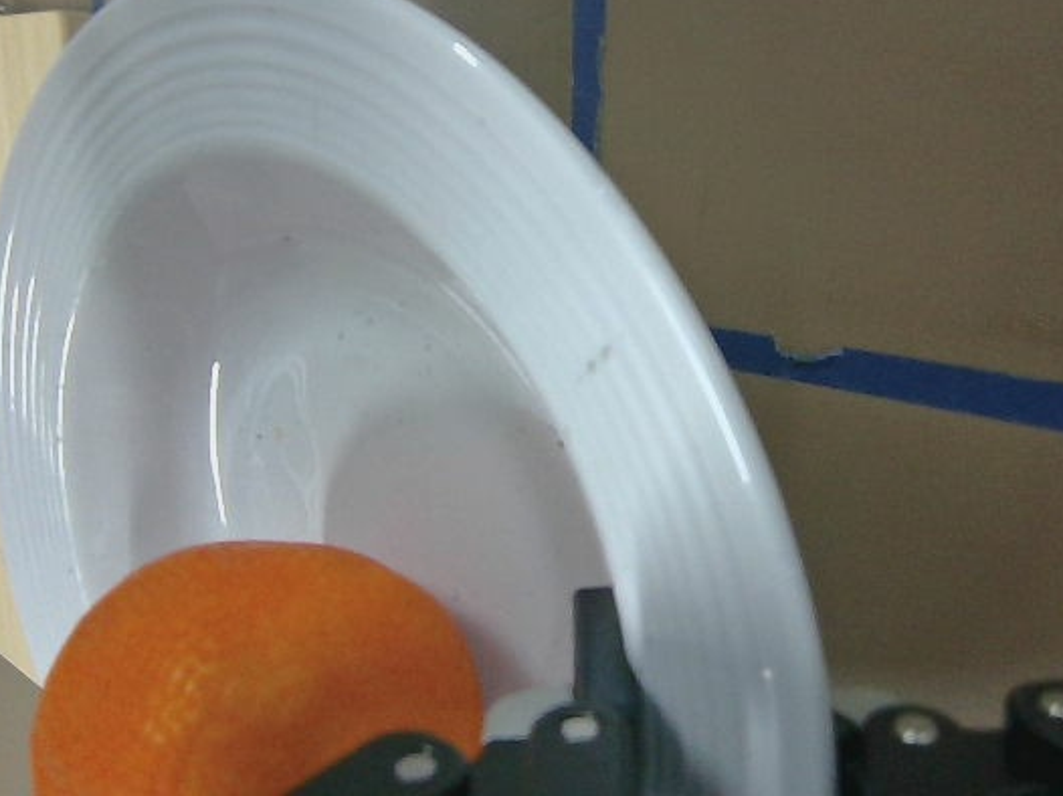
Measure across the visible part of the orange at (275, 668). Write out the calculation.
Real size: about 7.3 cm
Edges: (53, 668), (473, 668)
Apparent size = 473 - 53 = 420 px
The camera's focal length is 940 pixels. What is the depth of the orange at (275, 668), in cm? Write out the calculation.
Distance from the camera = focal length * real size / apparent size = 940 * 7.3 / 420 = 16.3 cm
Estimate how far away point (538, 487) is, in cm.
17.2
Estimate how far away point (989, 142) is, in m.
0.185
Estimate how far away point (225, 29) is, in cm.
15.6
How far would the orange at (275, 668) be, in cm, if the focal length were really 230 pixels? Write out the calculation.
Distance from the camera = focal length * real size / apparent size = 230 * 7.3 / 420 = 4.0 cm
